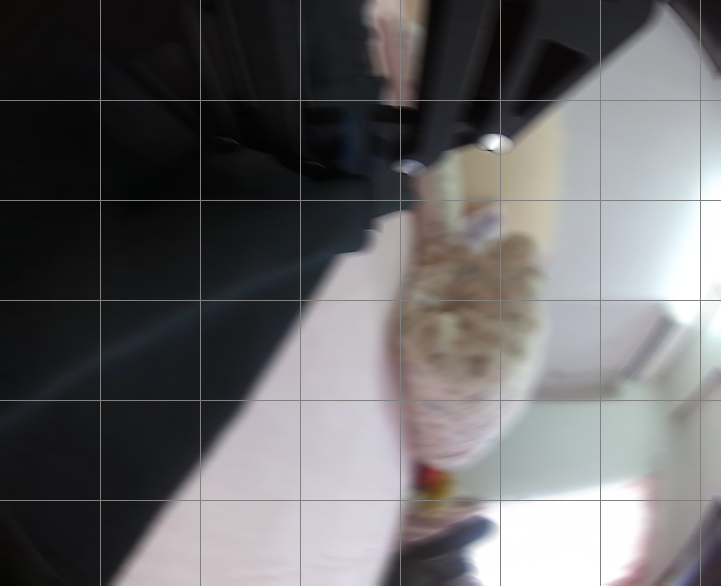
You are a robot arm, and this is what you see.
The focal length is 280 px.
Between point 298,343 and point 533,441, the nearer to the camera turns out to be point 298,343.
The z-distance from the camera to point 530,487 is 138.8 centimeters.
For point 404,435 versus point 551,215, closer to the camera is point 404,435.
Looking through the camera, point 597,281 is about 118.8 centimeters away.
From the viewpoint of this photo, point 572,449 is 147.1 centimeters away.
